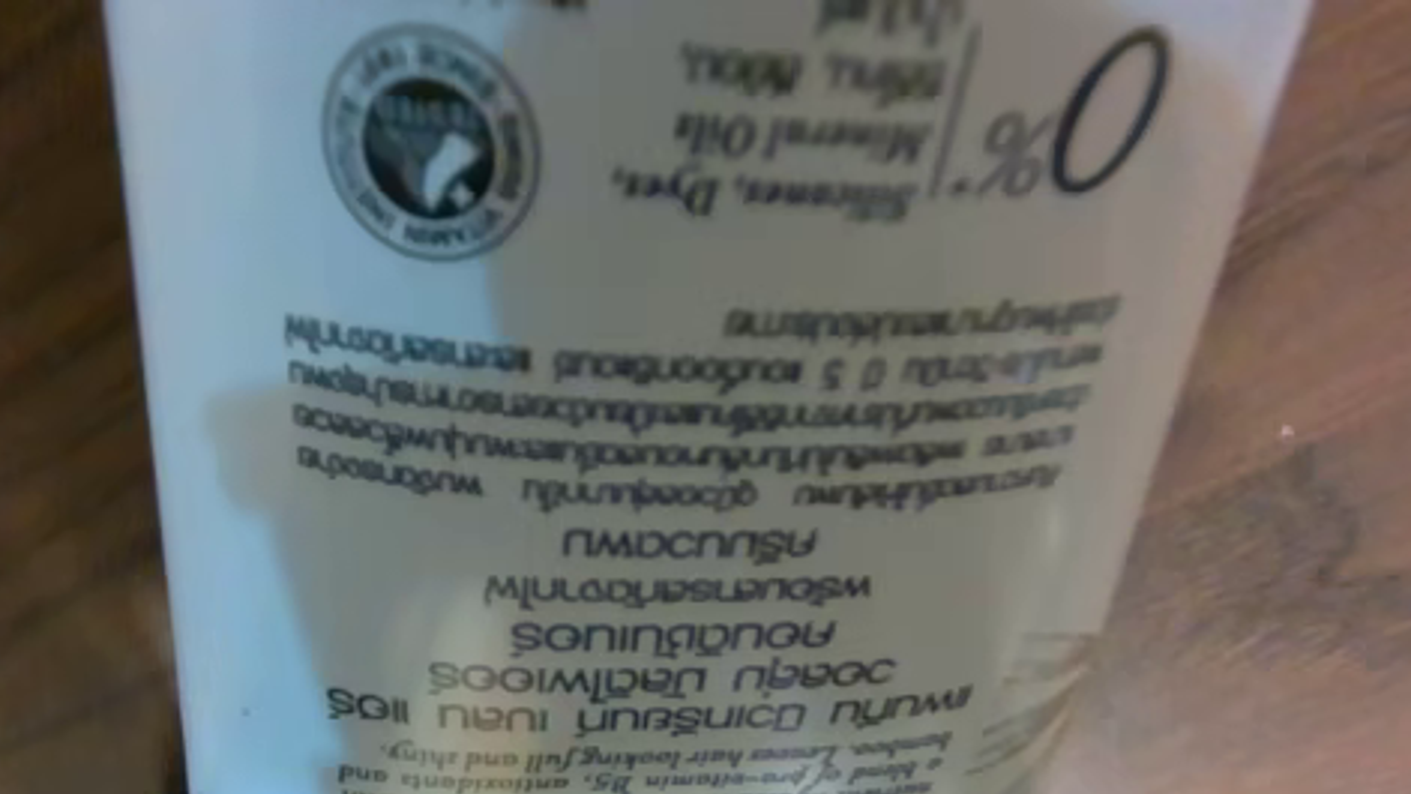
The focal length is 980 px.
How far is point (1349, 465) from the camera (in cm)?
8.4
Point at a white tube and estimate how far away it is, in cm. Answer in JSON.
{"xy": [675, 298], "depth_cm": 4.9}
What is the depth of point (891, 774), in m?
0.065
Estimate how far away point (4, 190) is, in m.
0.069
